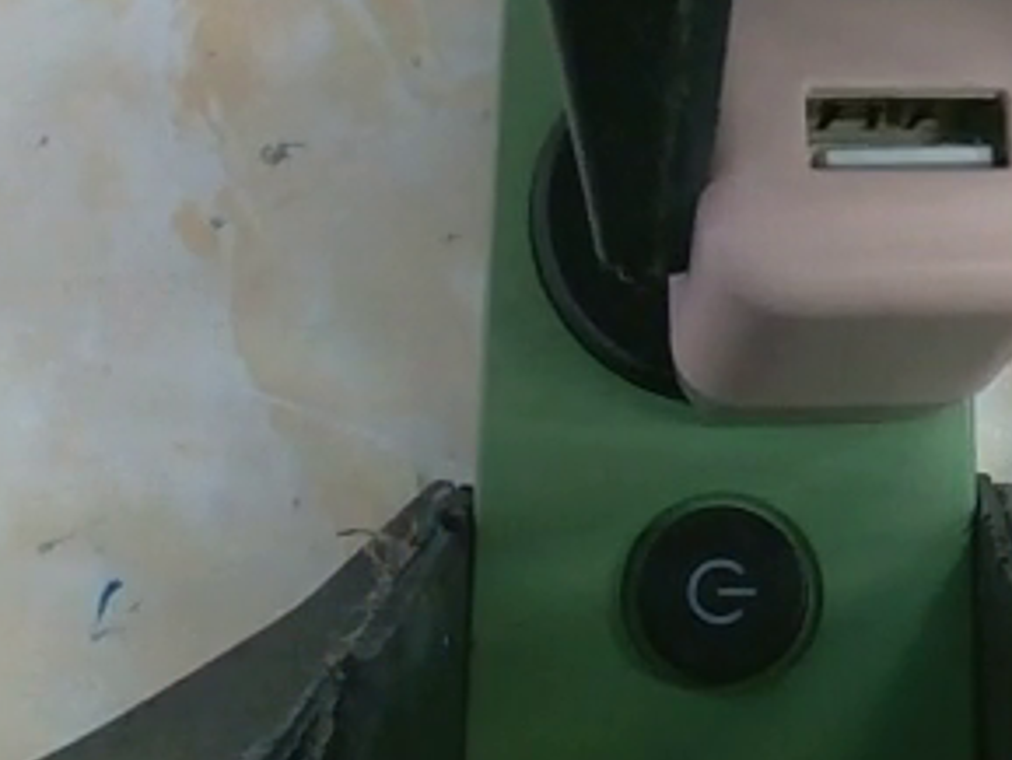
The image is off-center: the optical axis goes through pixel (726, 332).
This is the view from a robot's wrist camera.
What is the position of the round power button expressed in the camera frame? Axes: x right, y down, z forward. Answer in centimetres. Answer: [0.0, 2.3, 13.0]
